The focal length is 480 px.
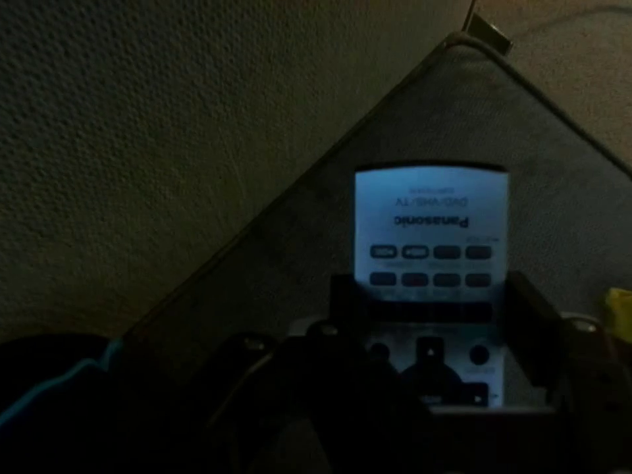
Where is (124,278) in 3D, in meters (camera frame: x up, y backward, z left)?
(-0.024, -0.286, 0.111)

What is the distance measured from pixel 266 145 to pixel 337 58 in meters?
0.068

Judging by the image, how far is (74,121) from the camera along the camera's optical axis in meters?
0.189

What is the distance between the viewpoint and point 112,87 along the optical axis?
0.190m

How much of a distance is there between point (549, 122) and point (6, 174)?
356 millimetres

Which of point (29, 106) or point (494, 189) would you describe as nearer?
point (494, 189)

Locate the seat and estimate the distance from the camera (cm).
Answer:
(549,172), 36.0 cm

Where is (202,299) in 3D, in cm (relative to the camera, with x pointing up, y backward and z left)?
(-4.6, -36.0, 8.3)

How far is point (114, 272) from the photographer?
27.5 cm

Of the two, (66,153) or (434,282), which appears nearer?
(434,282)

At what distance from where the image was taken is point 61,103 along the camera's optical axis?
0.593 feet

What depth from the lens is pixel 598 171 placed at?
36.0 cm

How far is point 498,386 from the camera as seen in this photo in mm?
154

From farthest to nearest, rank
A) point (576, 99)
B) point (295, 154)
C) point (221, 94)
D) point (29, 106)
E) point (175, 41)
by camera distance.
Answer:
point (576, 99) → point (295, 154) → point (221, 94) → point (175, 41) → point (29, 106)

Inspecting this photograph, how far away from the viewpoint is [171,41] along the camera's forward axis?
0.195 metres

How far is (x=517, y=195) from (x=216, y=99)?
23.5 centimetres

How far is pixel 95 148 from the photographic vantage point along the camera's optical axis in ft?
0.668

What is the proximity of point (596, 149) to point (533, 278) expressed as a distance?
0.118 m
